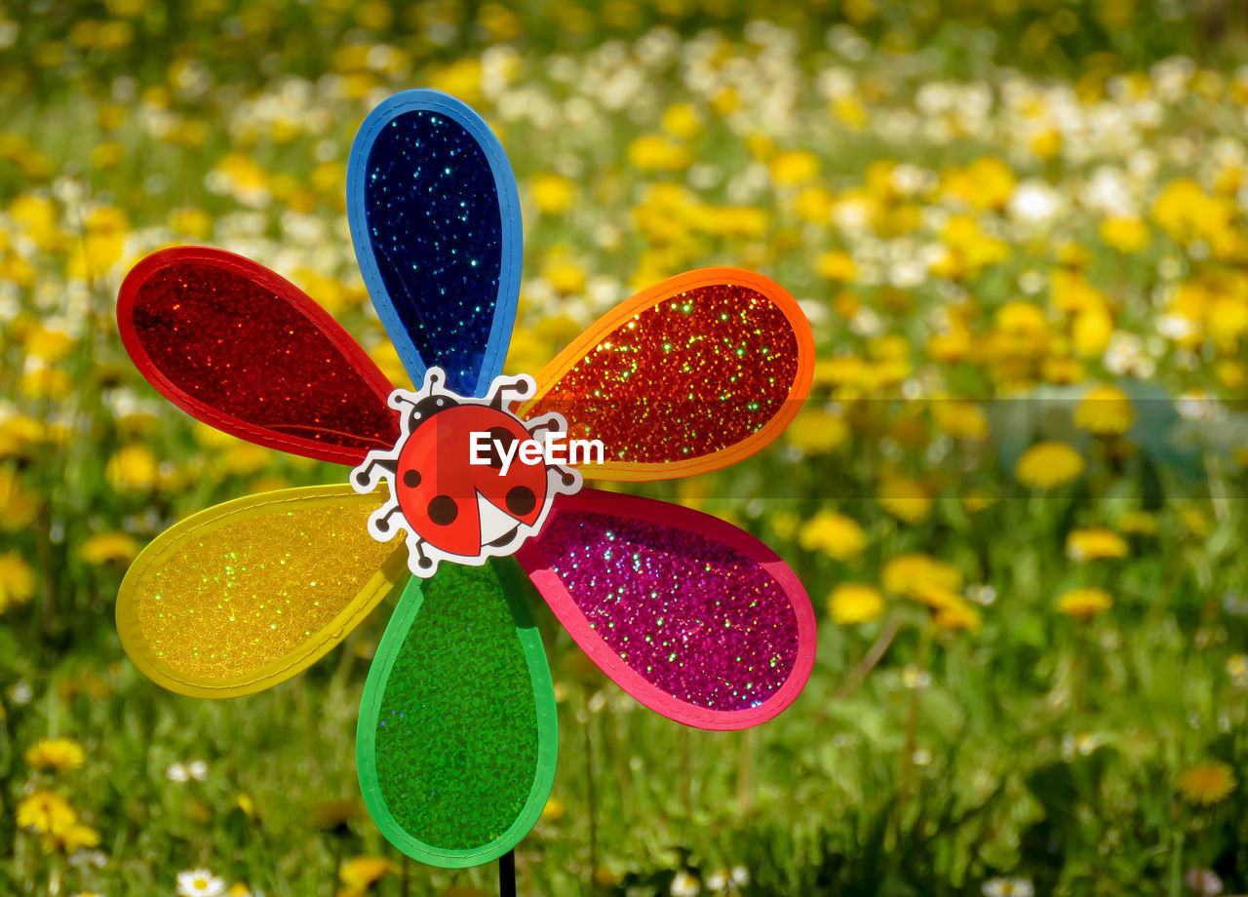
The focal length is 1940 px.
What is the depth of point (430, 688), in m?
0.626
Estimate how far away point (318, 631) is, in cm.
62.8
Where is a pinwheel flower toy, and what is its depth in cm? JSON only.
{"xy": [467, 489], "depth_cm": 61.0}
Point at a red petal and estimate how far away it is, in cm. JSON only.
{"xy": [253, 356], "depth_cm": 62.5}
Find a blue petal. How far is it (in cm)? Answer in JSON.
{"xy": [437, 235], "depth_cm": 63.6}
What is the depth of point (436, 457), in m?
0.609
